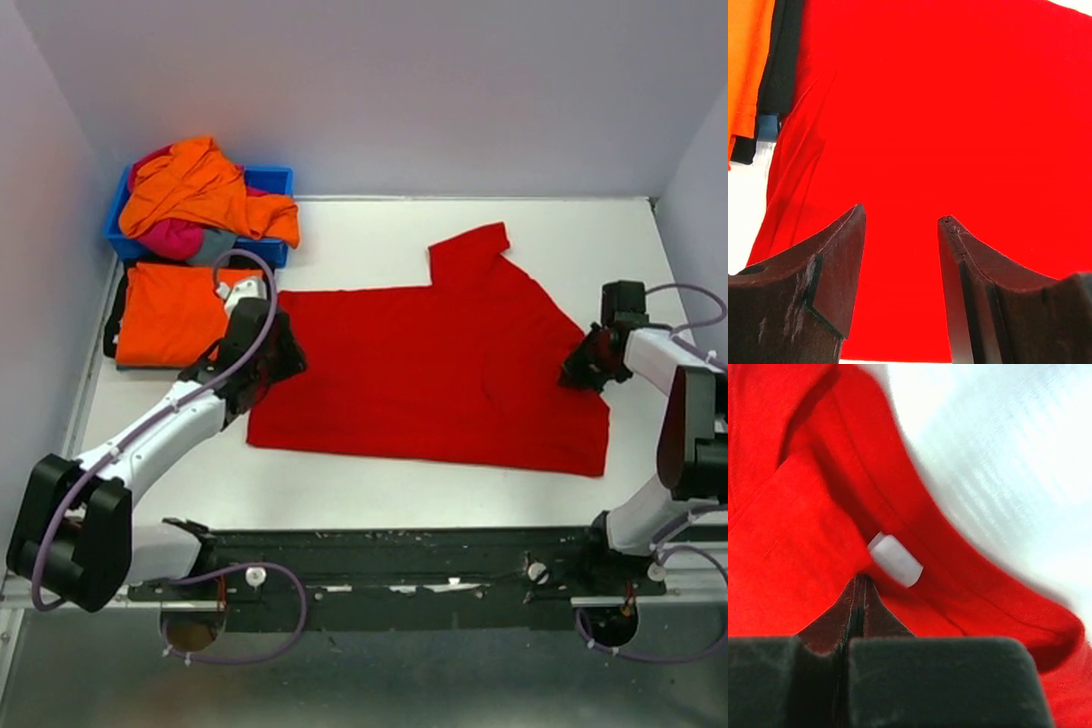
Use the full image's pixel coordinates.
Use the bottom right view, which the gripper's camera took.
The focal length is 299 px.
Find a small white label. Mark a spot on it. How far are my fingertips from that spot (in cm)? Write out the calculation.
Where the fingertips would meet: pixel (862, 587), depth: about 14.9 cm
Small white label: pixel (894, 559), depth: about 13.1 cm
Forward = object depth - fingertip depth = 13.1 - 14.9 = -1.8 cm
Right of the fingertips: about 1.5 cm
Down from the fingertips: about -1.4 cm
Total distance = sqrt(forward^2 + right^2 + down^2) = sqrt((-1.8)^2 + 1.5^2 + (-1.4)^2) = 2.7 cm
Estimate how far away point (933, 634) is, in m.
0.149
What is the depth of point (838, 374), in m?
0.105
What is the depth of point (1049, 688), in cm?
14.6
